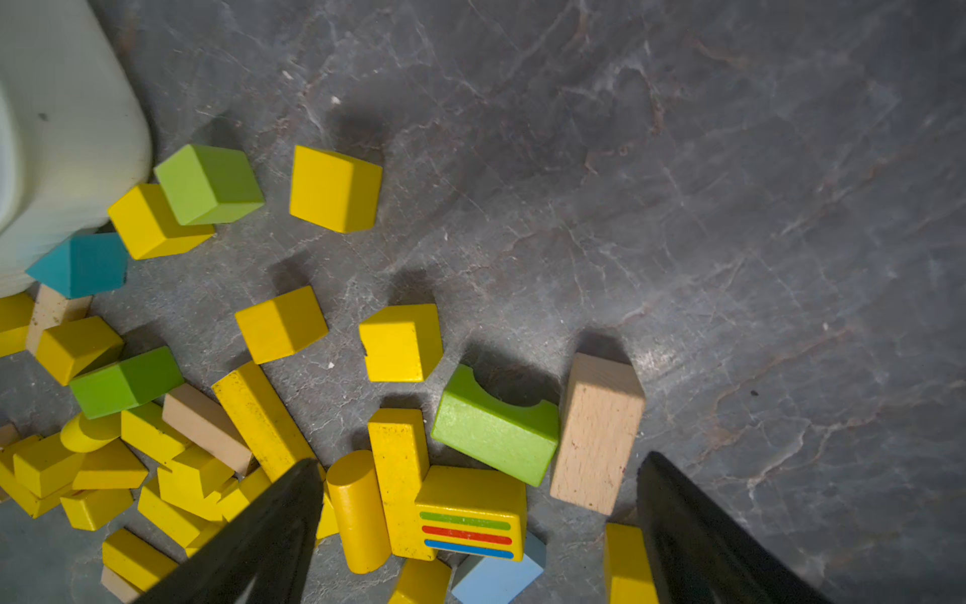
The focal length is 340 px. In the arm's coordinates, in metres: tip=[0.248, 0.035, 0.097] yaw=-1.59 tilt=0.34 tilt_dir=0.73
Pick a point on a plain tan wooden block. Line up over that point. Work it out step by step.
Plain tan wooden block: pixel (596, 434)
Spot straight below the gripper: (517, 356)
Error right in the picture ≈ 0.039 m
Error up in the picture ≈ -0.019 m
Picture right, in the arm's axes = (cos(yaw), sin(yaw)) = (cos(-1.59), sin(-1.59)) = (-0.019, -1.000)
Picture up, in the arm's axes = (-sin(yaw), cos(yaw)) = (1.000, -0.019)
Move = error right * picture right + error up * picture up = 0.039 * (-0.019, -1.000) + (-0.019) * (1.000, -0.019) = (-0.020, -0.039) m
New position = tip + move = (0.248, 0.035) + (-0.020, -0.039) = (0.228, -0.004) m
Distance to move = sqrt((-0.020)^2 + (-0.039)^2) = 0.044 m
Lined up to begin with (within 0.02 m)? 0.044 >= 0.02, so no
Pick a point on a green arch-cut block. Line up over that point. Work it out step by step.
Green arch-cut block: pixel (494, 426)
Spot straight below the gripper: (517, 356)
Error right in the picture ≈ -0.007 m
Error up in the picture ≈ -0.023 m
Picture right, in the arm's axes = (cos(yaw), sin(yaw)) = (cos(-1.59), sin(-1.59)) = (-0.019, -1.000)
Picture up, in the arm's axes = (-sin(yaw), cos(yaw)) = (1.000, -0.019)
Move = error right * picture right + error up * picture up = -0.007 * (-0.019, -1.000) + (-0.023) * (1.000, -0.019) = (-0.023, 0.007) m
New position = tip + move = (0.248, 0.035) + (-0.023, 0.007) = (0.225, 0.042) m
Distance to move = sqrt((-0.023)^2 + 0.007^2) = 0.024 m
Lined up to begin with (within 0.02 m)? 0.024 >= 0.02, so no
